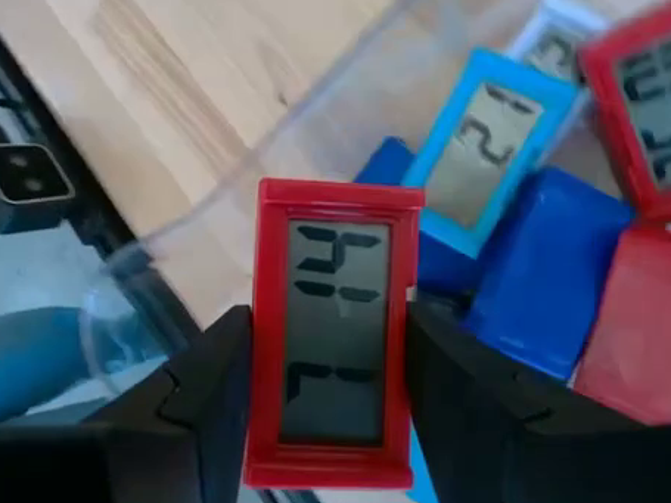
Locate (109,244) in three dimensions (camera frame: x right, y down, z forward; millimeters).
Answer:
(-139, -5, 280)

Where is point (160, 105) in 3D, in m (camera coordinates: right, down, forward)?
(-0.098, -0.081, 0.256)

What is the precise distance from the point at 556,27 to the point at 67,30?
26.6 centimetres

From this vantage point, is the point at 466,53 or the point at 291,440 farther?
the point at 466,53

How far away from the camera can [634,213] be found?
167 mm

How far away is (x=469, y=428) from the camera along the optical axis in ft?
0.247

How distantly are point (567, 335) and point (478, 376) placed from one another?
0.344ft

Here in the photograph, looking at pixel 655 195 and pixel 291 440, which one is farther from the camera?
pixel 655 195

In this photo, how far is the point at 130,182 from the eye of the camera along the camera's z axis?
0.273m

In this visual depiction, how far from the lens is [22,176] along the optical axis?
25.7 centimetres

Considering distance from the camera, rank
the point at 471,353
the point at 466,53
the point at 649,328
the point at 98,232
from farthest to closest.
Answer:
1. the point at 98,232
2. the point at 466,53
3. the point at 649,328
4. the point at 471,353

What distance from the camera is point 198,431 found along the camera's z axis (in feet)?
0.193

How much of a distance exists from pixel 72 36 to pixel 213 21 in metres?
0.105

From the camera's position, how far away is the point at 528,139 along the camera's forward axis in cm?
16.2

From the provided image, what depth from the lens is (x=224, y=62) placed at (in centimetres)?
23.6

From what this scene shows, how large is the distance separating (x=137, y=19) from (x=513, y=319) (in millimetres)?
241

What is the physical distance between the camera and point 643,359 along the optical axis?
159mm

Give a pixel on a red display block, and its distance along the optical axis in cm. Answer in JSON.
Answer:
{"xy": [335, 337], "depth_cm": 9.8}
